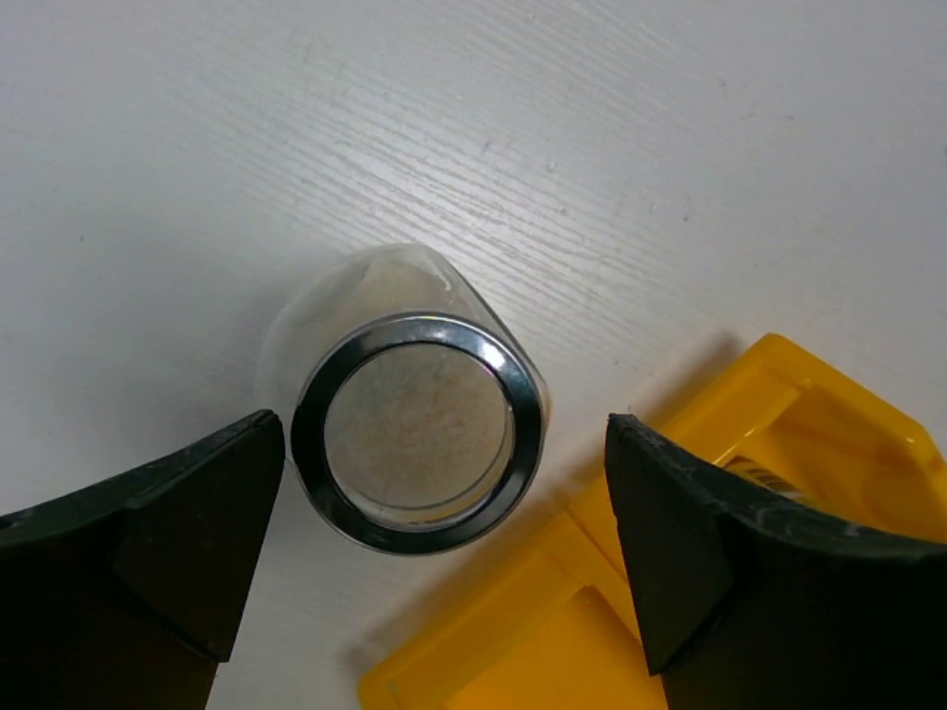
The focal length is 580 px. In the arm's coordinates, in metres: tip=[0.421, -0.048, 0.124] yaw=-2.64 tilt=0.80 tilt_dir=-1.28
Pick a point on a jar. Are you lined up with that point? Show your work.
Jar: at (409, 400)
Spot straight below the gripper: (436, 419)
Error right in the image ~ -0.007 m
Error up in the image ~ 0.005 m
Image right, in the arm's axes = (cos(yaw), sin(yaw)) = (cos(-2.64), sin(-2.64)) = (-0.877, -0.481)
Image up, in the arm's axes = (-sin(yaw), cos(yaw)) = (0.481, -0.877)
Move = error right * image right + error up * image up = -0.007 * (-0.877, -0.481) + 0.005 * (0.481, -0.877) = (0.009, -0.001) m
Target = tip + move = (0.421, -0.048) + (0.009, -0.001) = (0.430, -0.049) m
Length of the move = sqrt(0.009**2 + (-0.001)**2) = 0.009 m
Lined up (within 0.02 m)? 0.009 < 0.02, so yes
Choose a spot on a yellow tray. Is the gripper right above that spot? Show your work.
Yellow tray: at (873, 477)
Spot straight below the gripper: (436, 419)
Error right in the image ~ 0.194 m
Error up in the image ~ -0.043 m
Image right, in the arm's axes = (cos(yaw), sin(yaw)) = (cos(-2.64), sin(-2.64)) = (-0.877, -0.481)
Image up, in the arm's axes = (-sin(yaw), cos(yaw)) = (0.481, -0.877)
Move = error right * image right + error up * image up = 0.194 * (-0.877, -0.481) + (-0.043) * (0.481, -0.877) = (-0.191, -0.056) m
Target = tip + move = (0.421, -0.048) + (-0.191, -0.056) = (0.230, -0.104) m
Length of the move = sqrt((-0.191)**2 + (-0.056)**2) = 0.199 m
Lined up (within 0.02 m)? 0.199 >= 0.02, so no
